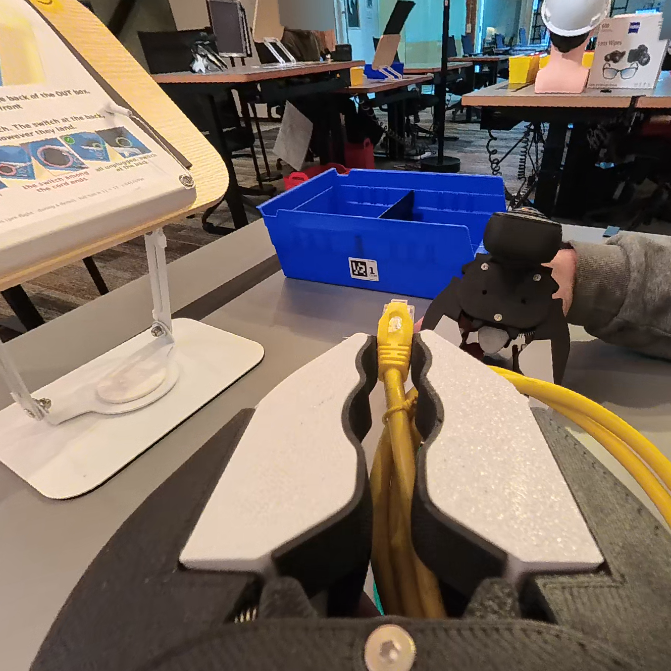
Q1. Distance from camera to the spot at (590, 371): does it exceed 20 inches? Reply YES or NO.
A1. NO

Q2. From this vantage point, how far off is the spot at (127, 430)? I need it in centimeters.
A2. 38.7 centimeters from the camera.

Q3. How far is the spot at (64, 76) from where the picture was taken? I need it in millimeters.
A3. Looks like 391 millimeters.

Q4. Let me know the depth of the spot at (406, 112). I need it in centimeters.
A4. Somewhere near 422.2 centimeters.

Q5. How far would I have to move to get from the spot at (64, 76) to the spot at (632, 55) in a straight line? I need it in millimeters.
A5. Around 1931 millimeters.

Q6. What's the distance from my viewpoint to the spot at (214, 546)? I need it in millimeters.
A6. Estimated at 66 millimeters.

